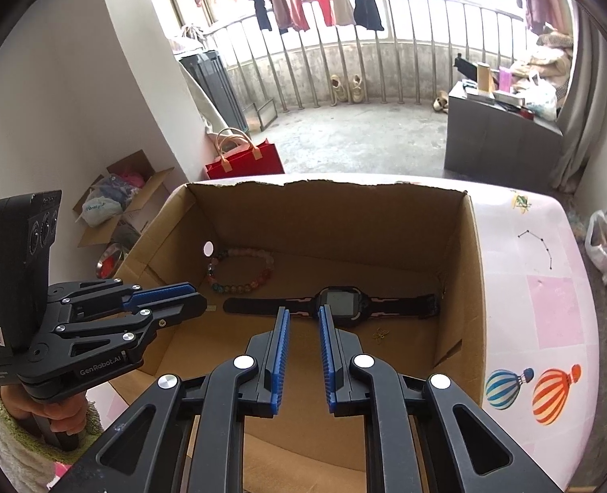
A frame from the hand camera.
**Question:** How much farther away does point <369, 51> sit than point <469, 120> (centimetres)?
**Answer:** Around 63.6 cm

**Question:** How far is point <433, 125> from point <203, 115> (centimetres)?
**Answer:** Around 142.1 cm

**Question:** Range to point <297, 443> (centimetres)?
**Answer:** Around 16.5 cm

**Question:** Is point <252, 250> or point <186, 293> the nearer one?
**Answer:** Point <186, 293>

**Question:** Estimate the depth separation of point <433, 125> relative to point <203, 115>. Measure in centimetres.
**Answer:** Around 29.5 cm

**Question:** how far away is point <369, 51> from point <252, 250>
Measure in centimetres.
**Answer:** Around 193.0 cm

